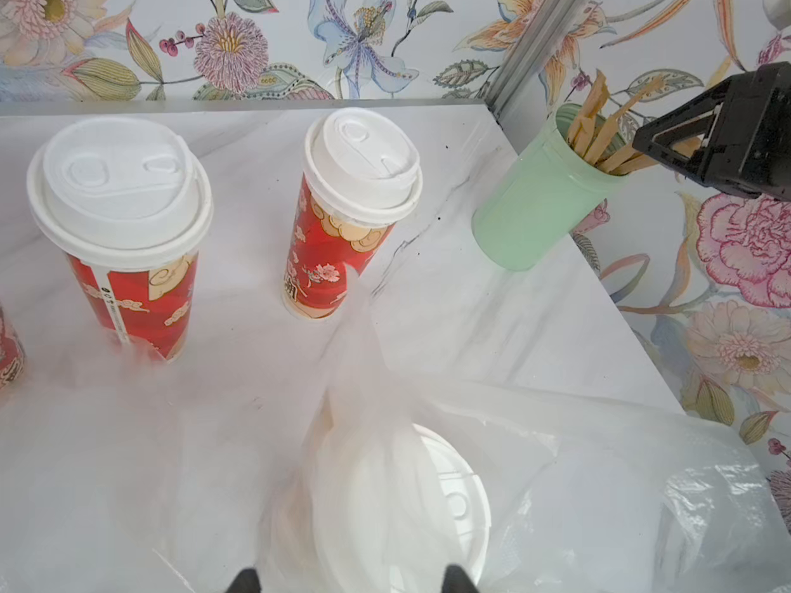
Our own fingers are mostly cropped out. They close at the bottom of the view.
Give me the fingertip distance to the round plastic cup located at (361,184).
Answer:
Measured from the fingertips, the round plastic cup located at (361,184) is 9.3 inches away.
You're looking through the wrist camera. How would you move to aim straight at the brown printed stick located at (602,139)?
Answer:
For the TCP to aim directly at the brown printed stick located at (602,139), the required in-plane correction is 9.1 inches to the right and 2.9 inches up.
With 9 inches more along my pointing direction, would I still be short of the brown printed stick located at (602,139)? (Y/N)
Answer:
Y
